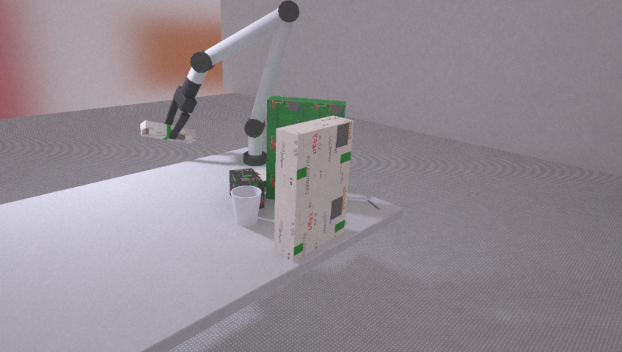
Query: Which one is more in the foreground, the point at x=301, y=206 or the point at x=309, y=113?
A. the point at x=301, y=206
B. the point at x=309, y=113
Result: A
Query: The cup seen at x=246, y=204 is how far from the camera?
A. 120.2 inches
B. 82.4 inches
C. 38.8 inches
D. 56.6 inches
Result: C
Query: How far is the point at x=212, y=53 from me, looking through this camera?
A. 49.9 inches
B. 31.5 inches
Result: A
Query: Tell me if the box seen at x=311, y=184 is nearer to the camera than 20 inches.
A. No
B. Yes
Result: A
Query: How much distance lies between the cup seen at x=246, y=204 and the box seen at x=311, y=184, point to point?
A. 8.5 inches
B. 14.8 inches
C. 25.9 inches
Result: A
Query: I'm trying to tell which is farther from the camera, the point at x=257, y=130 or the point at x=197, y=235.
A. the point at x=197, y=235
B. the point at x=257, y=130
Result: B
